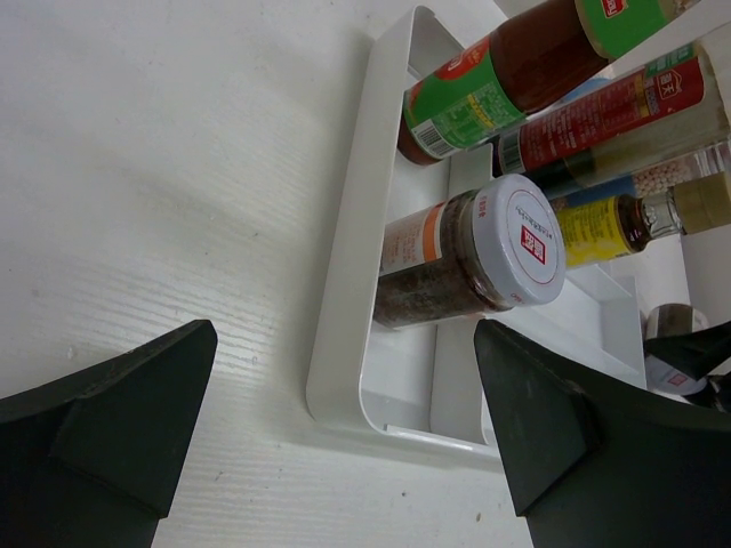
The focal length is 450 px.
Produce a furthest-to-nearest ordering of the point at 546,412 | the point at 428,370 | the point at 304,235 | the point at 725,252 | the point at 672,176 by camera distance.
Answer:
the point at 725,252 → the point at 672,176 → the point at 428,370 → the point at 304,235 → the point at 546,412

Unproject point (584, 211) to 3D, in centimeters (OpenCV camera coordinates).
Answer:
(13.8, -4.2, 26.9)

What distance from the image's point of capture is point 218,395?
19.2 cm

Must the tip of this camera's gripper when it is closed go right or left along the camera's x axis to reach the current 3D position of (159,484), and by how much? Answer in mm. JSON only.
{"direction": "left", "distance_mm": 45}

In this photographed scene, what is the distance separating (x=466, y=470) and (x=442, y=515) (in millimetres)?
34

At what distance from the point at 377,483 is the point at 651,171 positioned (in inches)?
11.33

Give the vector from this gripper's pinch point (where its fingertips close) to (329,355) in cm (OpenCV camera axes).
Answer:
(-0.8, 1.9, 6.3)

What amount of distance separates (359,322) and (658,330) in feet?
1.445

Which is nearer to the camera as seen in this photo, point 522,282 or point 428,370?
point 522,282

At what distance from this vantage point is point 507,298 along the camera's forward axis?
0.641 feet

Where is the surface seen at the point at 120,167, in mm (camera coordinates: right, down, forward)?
(-99, -47, 185)

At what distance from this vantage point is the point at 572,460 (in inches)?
3.24

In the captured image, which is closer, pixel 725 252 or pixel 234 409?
pixel 234 409

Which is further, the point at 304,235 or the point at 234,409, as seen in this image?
the point at 304,235

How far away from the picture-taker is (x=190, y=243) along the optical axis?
198 millimetres

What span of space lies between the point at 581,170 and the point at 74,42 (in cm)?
29.6

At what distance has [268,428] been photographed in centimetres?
20.4

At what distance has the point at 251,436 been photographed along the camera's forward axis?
19.8cm

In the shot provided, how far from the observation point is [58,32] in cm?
18.0

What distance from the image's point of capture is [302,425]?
0.708 ft

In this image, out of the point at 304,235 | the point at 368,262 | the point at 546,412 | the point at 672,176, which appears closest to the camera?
the point at 546,412

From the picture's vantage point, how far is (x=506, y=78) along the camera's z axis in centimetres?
23.9

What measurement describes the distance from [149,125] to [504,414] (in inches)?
7.32

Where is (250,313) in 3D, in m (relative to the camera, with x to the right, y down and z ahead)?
(-0.050, 0.016, 0.210)

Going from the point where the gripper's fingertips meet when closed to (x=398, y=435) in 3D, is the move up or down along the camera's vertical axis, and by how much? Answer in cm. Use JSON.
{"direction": "down", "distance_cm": 5.1}

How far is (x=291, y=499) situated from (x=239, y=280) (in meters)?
0.104

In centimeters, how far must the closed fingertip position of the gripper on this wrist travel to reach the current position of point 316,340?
7.9
